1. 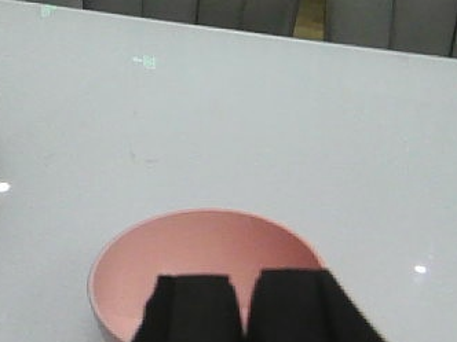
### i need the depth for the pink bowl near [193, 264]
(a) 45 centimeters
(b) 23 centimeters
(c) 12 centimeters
(a) 45 centimeters

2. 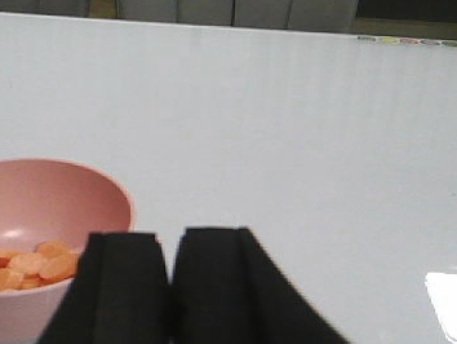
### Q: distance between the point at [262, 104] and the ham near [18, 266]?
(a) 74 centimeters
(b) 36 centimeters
(b) 36 centimeters

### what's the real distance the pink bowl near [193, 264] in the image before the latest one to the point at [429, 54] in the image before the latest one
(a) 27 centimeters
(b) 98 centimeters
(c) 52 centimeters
(b) 98 centimeters

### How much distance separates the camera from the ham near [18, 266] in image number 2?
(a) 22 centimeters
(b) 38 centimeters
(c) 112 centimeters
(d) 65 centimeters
(b) 38 centimeters

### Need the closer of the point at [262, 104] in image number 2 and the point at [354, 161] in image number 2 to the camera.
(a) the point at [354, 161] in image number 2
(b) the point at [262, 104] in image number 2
(a) the point at [354, 161] in image number 2

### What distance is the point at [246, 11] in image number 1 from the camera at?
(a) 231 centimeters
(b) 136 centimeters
(b) 136 centimeters

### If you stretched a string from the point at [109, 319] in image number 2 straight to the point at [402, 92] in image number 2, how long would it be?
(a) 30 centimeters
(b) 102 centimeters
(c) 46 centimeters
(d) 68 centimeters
(d) 68 centimeters

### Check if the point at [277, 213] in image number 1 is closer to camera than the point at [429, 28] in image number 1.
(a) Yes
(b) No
(a) Yes

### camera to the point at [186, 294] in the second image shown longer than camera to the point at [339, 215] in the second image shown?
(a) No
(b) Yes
(a) No

